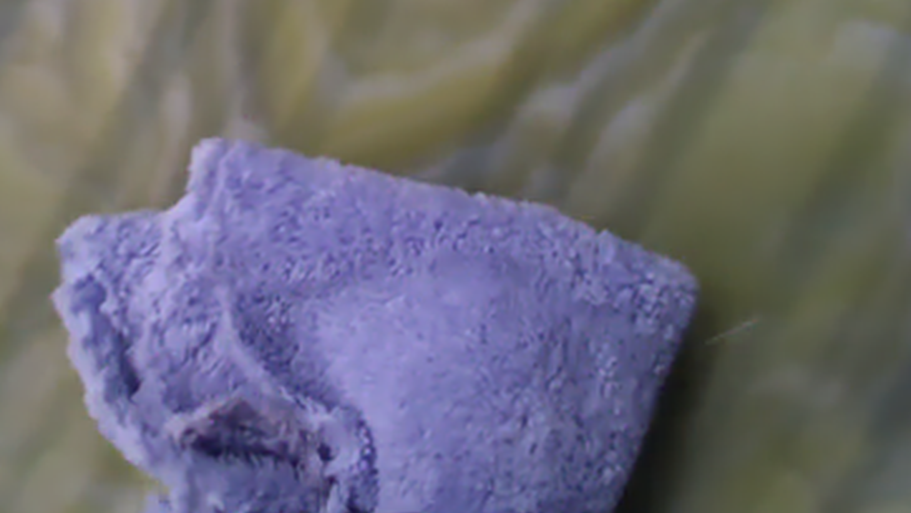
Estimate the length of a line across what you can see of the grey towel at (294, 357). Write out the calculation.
Physical size ≈ 12.1 cm
Endpoints: (70, 354), (669, 363)
Size in pixels = √((669 - 70)² + (363 - 354)²) = 599 px
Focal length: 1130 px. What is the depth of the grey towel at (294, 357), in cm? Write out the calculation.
Depth = focal length · physical size / size in pixels = 1130 · 12.1 / 599 = 22.8 cm
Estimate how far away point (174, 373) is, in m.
0.23
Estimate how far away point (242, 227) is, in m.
0.23
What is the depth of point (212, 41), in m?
0.28
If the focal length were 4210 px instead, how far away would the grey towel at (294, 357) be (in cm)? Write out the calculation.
Depth = focal length · physical size / size in pixels = 4210 · 12.1 / 599 = 85.0 cm
